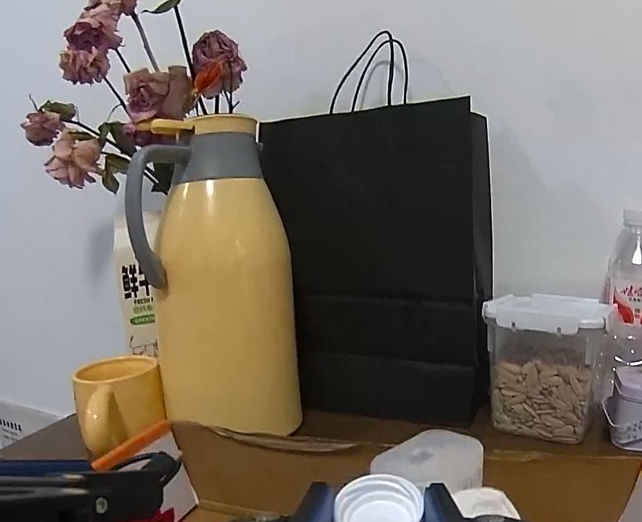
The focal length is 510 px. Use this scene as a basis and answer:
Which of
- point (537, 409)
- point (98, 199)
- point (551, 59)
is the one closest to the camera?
point (537, 409)

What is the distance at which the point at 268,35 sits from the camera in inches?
26.79

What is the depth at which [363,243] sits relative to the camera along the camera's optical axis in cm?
53.1

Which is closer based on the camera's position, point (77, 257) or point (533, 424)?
point (533, 424)

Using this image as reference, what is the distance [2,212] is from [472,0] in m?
1.032

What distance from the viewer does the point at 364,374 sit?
0.528m

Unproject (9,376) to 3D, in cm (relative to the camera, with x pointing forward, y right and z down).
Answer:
(107.8, -77.5, 23.5)

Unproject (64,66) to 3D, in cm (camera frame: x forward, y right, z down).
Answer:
(58.6, -33.6, -27.2)

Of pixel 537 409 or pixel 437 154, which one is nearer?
pixel 537 409

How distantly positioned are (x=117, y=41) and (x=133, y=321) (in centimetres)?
33.0

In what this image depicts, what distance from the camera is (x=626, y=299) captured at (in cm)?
46.1

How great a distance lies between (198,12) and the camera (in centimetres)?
73.1

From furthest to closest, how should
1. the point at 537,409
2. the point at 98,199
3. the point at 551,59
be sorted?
1. the point at 98,199
2. the point at 551,59
3. the point at 537,409

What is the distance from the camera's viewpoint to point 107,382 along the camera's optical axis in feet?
1.455

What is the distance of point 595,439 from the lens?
42.0cm

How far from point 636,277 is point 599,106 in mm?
199

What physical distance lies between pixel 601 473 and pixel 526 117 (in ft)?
1.376

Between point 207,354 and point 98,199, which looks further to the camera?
point 98,199

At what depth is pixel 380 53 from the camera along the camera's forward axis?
61.1cm

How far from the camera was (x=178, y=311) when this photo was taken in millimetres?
452

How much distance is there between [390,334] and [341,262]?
93 millimetres

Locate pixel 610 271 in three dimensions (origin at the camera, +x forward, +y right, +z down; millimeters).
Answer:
(485, 303, -1)

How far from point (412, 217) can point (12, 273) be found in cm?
94.1
